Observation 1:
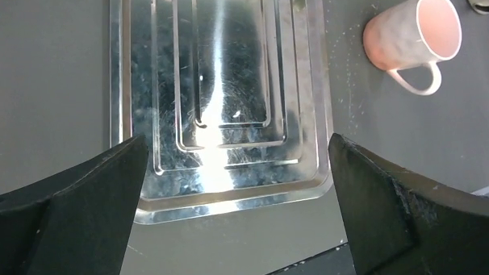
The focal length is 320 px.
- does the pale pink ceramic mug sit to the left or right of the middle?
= right
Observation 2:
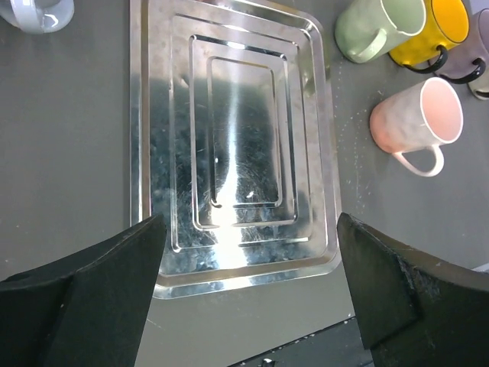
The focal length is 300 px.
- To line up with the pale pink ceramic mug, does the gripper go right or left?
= right
